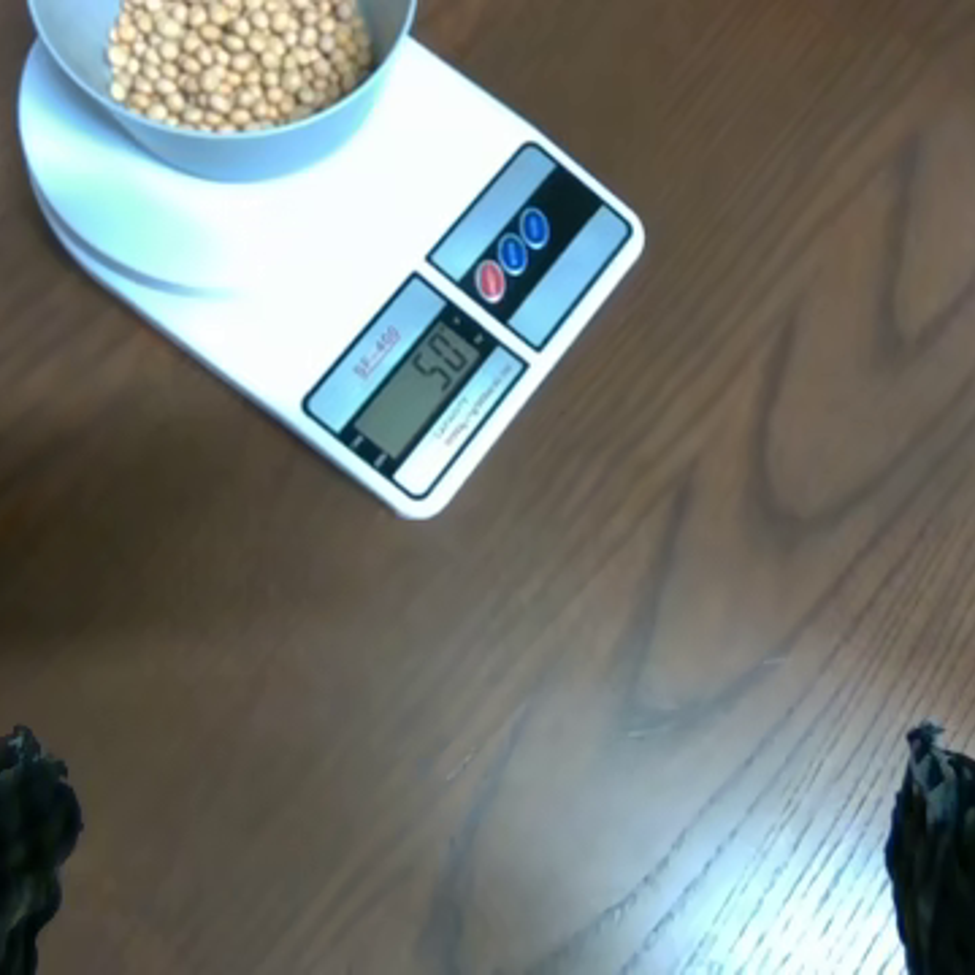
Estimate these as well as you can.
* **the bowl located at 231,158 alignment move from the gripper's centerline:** 0.082 m to the left / 0.043 m up
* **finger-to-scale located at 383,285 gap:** 0.257 m
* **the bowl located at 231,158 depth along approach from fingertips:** 0.228 m
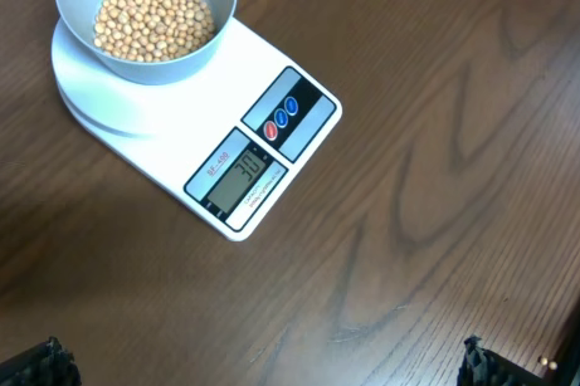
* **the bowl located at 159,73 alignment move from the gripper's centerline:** 0.075 m to the left / 0.044 m up
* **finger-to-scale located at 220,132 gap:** 0.254 m
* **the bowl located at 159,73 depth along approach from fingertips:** 0.223 m
